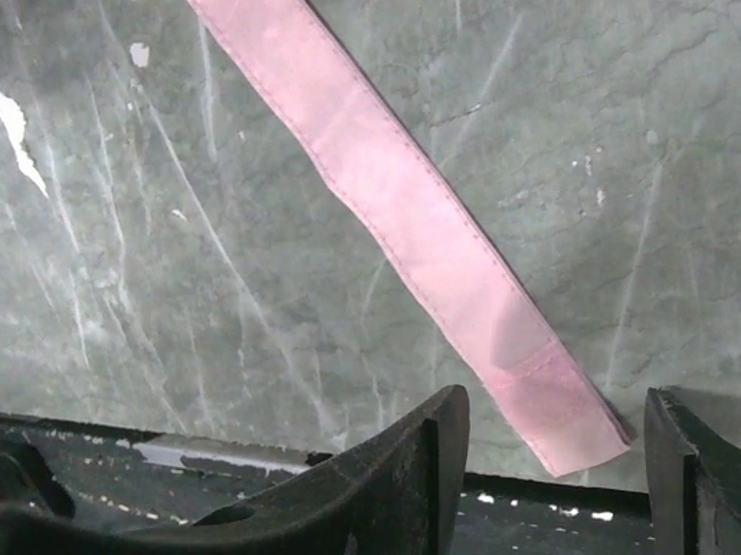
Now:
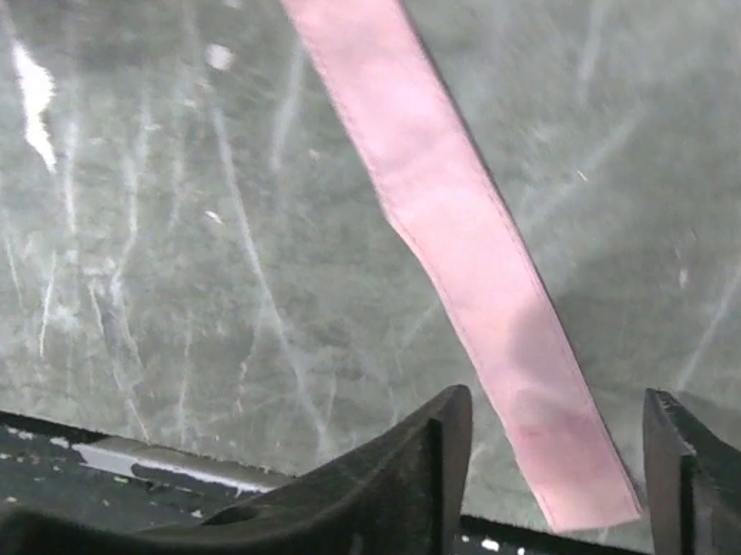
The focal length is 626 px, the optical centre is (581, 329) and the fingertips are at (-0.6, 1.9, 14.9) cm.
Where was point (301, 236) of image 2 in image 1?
[252, 219]
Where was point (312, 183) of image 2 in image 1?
[249, 164]
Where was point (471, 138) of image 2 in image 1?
[372, 86]
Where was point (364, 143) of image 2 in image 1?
[285, 112]
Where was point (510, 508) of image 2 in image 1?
[494, 460]
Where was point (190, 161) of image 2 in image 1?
[146, 164]
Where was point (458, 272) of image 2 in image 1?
[398, 228]
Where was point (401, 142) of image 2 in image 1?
[316, 104]
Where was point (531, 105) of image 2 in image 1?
[417, 38]
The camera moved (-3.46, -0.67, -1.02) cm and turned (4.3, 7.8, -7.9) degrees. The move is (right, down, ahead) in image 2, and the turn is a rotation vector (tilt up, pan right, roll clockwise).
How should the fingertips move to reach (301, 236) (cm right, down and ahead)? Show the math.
Same point in image 1: (252, 219)
Lens distortion: small
With the camera's turn undone = (252, 219) rotated by (-4.3, -7.8, 7.9) degrees = (157, 206)
Parallax in x = 157 - 301 = -144 px
Pixels from centre = 157 - 581 = -424 px
Depth = (focal length × move right - pixels from centre × move ahead) / parallax = (626 × (-3.46) - (-424) × (-1.02)) / (-144) = (-2165.96 - 432.48) / (-144) = -2598.44 / (-144) = 18.0 cm
Right of the camera = (x - centre x) × depth / focal length = (301 - 581) × 18.0 / 626 = -8.1 cm
Down from the camera = (y - centre y) × depth / focal length = (236 - 329) × 18.0 / 626 = -2.7 cm
From the fingertips = (right, down, depth) - fingertips = (-8.1, -2.7, 18.0) - (-0.6, 1.9, 14.9) = (-7.5, -4.6, 3.1) cm
Would the fingertips close on that exact spot? no
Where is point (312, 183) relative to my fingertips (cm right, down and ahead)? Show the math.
Same point in image 1: (249, 164)
Lens distortion: small
With the camera's turn undone = (249, 164) rotated by (-4.3, -7.8, 7.9) degrees = (165, 149)
Parallax in x = 165 - 312 = -147 px
Pixels from centre = 165 - 581 = -416 px
Depth = (focal length × move right - pixels from centre × move ahead) / parallax = (626 × (-3.46) - (-416) × (-1.02)) / (-147) = (-2165.96 - 424.32) / (-147) = -2590.28 / (-147) = 17.6 cm
Right of the camera = (x - centre x) × depth / focal length = (312 - 581) × 17.6 / 626 = -7.6 cm
Down from the camera = (y - centre y) × depth / focal length = (183 - 329) × 17.6 / 626 = -4.1 cm
From the fingertips = (right, down, depth) - fingertips = (-7.6, -4.1, 17.6) - (-0.6, 1.9, 14.9) = (-7.0, -6.0, 2.7) cm
Would the fingertips close on that exact spot? no
